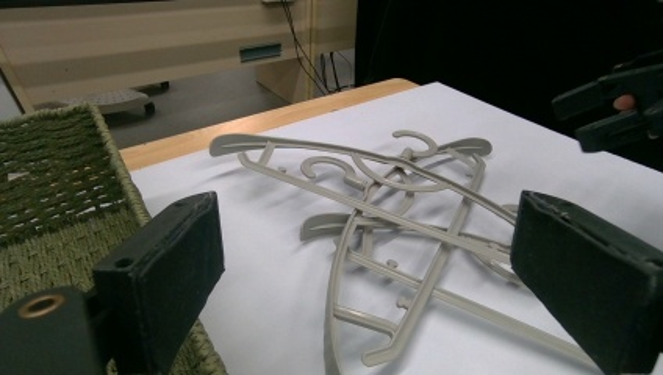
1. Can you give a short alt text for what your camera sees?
Several grey plastic hangers lie tangled on a white surface between a robot's black gripper fingers.
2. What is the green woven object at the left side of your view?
A basket
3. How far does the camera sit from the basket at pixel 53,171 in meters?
Around 0.307 meters.
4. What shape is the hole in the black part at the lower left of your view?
Round
